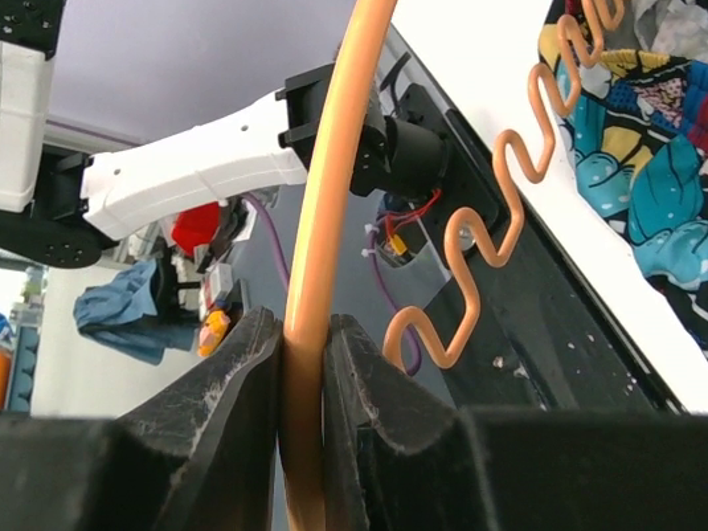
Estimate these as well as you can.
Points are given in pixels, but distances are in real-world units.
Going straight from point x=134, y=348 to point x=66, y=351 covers 77 centimetres.
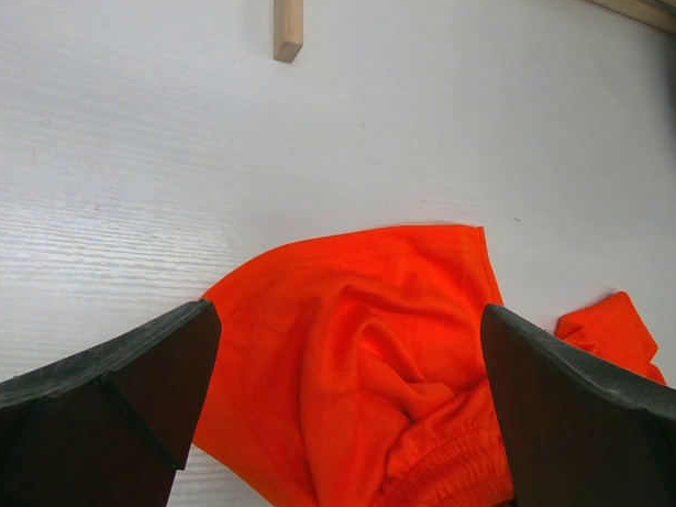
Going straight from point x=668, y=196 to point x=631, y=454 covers 53 centimetres.
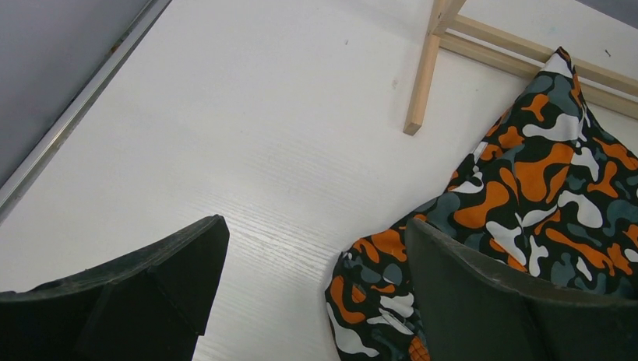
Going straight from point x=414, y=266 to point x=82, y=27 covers 40 centimetres.
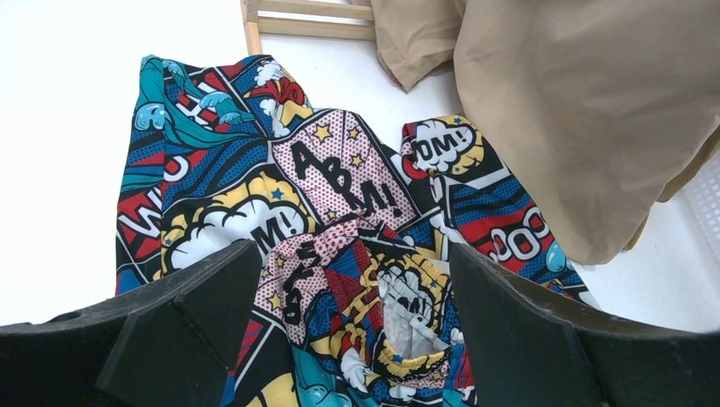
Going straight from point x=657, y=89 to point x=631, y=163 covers 7 centimetres.
